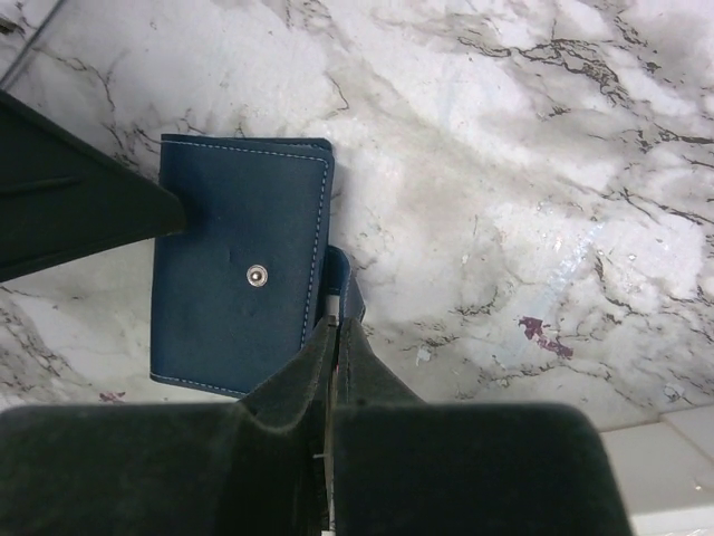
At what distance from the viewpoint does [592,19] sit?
164 millimetres

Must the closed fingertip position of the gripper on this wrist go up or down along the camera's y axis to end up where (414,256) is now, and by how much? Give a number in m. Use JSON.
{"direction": "up", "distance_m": 0.026}

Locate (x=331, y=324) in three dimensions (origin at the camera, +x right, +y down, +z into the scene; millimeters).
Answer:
(-9, 17, 140)

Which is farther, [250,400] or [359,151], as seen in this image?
[359,151]

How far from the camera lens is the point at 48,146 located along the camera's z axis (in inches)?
5.14

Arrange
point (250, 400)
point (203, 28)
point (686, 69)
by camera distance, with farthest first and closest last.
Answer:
1. point (203, 28)
2. point (686, 69)
3. point (250, 400)

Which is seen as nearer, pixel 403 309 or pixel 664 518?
pixel 664 518

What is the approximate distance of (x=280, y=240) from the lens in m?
0.173

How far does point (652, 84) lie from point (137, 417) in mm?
200

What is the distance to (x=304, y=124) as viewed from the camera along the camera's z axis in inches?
7.25

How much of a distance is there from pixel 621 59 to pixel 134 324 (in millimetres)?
236

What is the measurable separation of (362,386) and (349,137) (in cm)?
12.3

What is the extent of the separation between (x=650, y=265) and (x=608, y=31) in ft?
0.298

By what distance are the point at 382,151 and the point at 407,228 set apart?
1.32 inches

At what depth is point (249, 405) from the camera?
0.252 ft

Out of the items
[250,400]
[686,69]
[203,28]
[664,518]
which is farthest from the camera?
[203,28]

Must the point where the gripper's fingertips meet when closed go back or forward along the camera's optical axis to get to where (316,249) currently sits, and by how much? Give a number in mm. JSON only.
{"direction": "forward", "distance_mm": 22}

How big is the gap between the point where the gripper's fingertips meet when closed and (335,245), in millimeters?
49

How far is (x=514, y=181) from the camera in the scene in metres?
0.175

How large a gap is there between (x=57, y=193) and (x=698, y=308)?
9.15 inches

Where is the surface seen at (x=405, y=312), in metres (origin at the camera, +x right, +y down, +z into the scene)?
(0.019, 0.017, 0.187)

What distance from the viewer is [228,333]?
0.594 feet

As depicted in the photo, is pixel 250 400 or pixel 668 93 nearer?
pixel 250 400

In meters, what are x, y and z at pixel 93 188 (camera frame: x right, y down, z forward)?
(-0.086, -0.027, 0.139)

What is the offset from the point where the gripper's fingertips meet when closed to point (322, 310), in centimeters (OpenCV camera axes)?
(-1.0, -0.3, 3.3)

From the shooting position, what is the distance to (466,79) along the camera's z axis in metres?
0.173

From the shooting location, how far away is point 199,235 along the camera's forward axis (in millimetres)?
178
